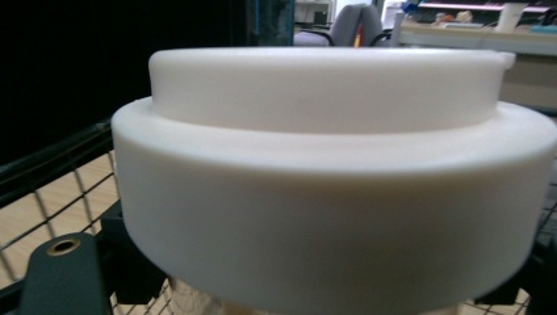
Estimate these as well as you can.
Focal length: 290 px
Report the point-to-point distance between point column 512, row 100 and point column 354, row 19.
[a] 224.2 cm
[b] 416.9 cm
[c] 120.6 cm
[d] 64.8 cm
Answer: [a]
Distance from camera: which is greater, point column 512, row 100 or point column 346, row 19?
[a] point column 512, row 100
[b] point column 346, row 19
Answer: [b]
Estimate how far from the lens point column 409, row 28 is.
[a] 72.9 cm
[b] 118.6 cm
Answer: [b]
How far into the scene is point column 534, row 93, counting from the camera?
[a] 202.0 cm
[b] 112.4 cm
Answer: [b]
